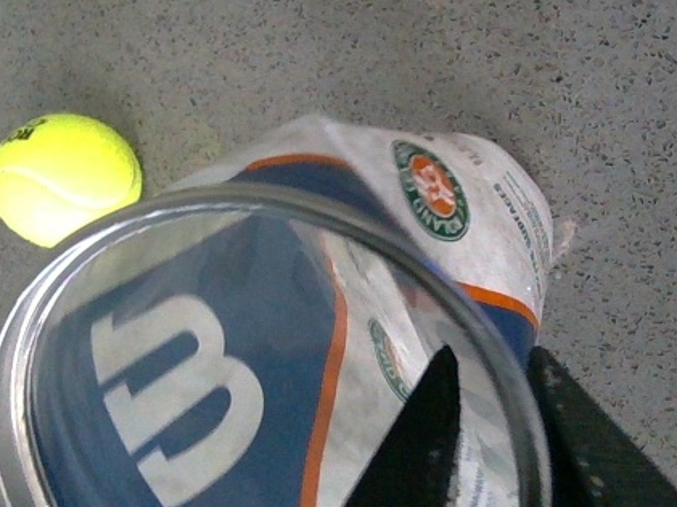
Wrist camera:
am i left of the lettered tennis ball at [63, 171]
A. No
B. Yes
A

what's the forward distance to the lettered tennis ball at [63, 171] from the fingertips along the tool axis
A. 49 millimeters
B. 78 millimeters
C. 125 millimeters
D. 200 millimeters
D

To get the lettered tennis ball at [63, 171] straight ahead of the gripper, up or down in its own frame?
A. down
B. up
A

